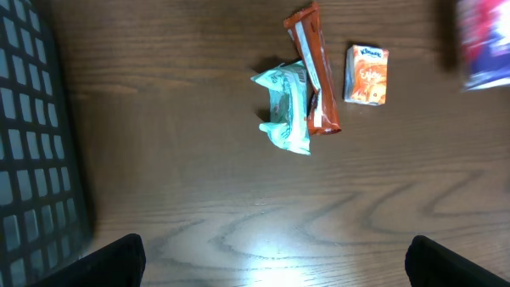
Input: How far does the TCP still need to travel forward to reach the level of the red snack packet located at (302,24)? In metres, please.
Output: 0.332 metres
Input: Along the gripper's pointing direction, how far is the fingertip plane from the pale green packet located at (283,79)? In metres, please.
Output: 0.269 metres
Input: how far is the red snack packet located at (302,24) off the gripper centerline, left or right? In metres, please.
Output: right 0.037 metres
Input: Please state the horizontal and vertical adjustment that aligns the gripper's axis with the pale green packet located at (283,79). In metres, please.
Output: right 0.012 metres, up 0.006 metres
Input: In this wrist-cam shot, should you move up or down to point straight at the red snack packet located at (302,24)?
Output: up
